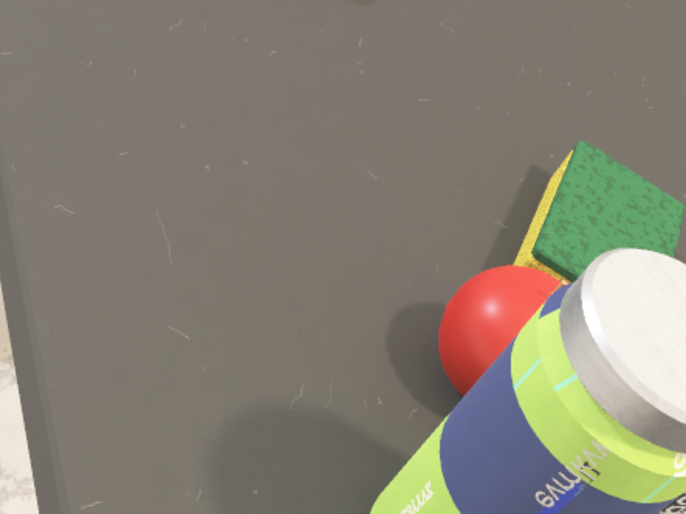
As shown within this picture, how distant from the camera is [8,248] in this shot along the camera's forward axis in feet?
1.283

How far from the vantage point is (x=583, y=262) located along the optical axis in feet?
1.493

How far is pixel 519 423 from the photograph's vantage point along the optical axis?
0.910 ft

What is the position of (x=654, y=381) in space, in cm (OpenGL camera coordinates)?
(7.6, -3.1, -25.1)

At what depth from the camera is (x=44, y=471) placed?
0.344 meters

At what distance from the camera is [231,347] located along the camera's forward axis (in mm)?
389

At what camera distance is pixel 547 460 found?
0.272 m

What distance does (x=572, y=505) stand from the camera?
276mm

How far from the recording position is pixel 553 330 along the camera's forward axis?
275 mm

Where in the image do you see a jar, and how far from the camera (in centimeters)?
(567, 445), 26.6 centimeters

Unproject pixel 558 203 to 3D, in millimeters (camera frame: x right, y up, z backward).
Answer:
(99, 25, -476)
